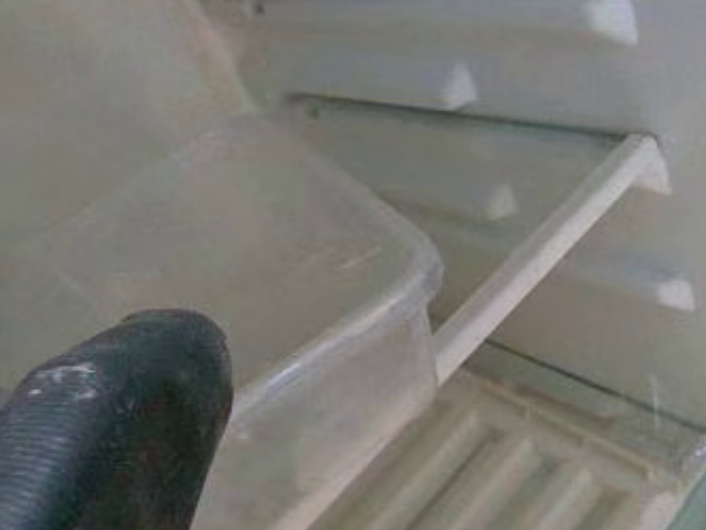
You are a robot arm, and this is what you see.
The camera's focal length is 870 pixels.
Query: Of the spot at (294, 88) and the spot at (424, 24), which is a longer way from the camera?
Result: the spot at (294, 88)
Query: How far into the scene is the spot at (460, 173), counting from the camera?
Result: 378 mm
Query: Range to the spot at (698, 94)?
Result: 261 mm
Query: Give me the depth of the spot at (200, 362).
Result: 92 mm
